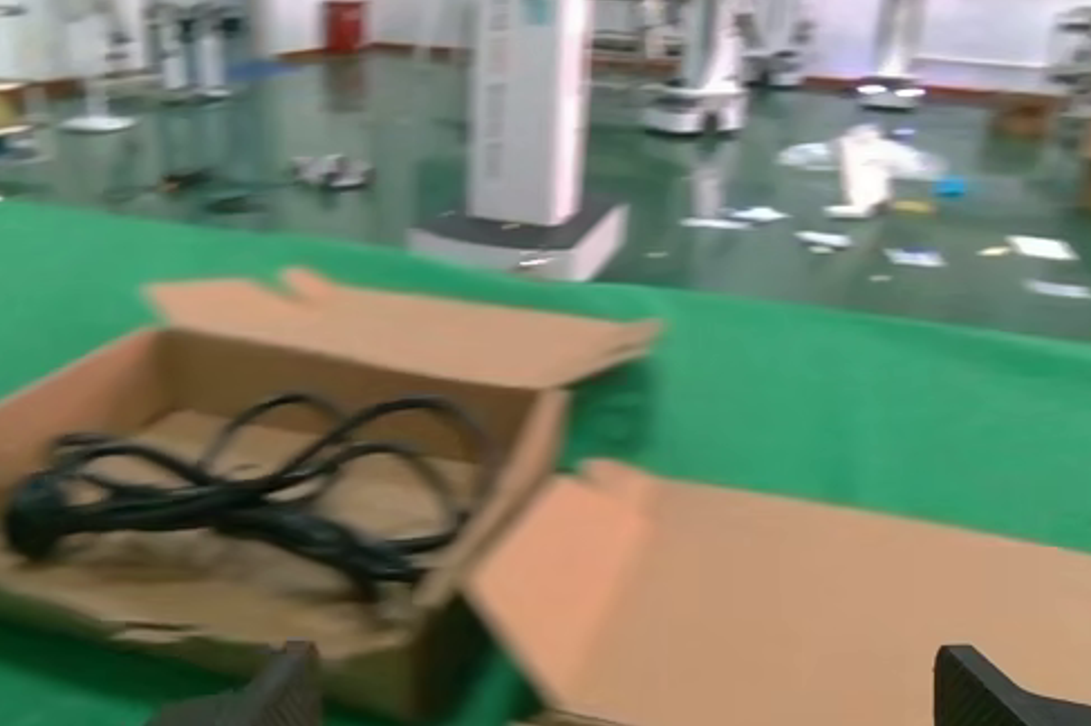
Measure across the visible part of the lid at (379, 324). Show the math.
Physical size ≈ 30.8 cm
Opposite edges: (144, 290), (625, 361)
Size in pixels = √((625 - 144)² + (361 - 290)²) = 486 px
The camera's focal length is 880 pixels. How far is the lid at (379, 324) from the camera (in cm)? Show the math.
Distance from the camera = focal length · physical size / size in pixels = 880 · 30.8 / 486 = 55.8 cm
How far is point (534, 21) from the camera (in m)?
2.450
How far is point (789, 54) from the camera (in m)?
6.482
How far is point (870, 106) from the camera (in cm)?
637.5
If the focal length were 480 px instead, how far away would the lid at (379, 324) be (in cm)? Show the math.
Distance from the camera = focal length · physical size / size in pixels = 480 · 30.8 / 486 = 30.4 cm
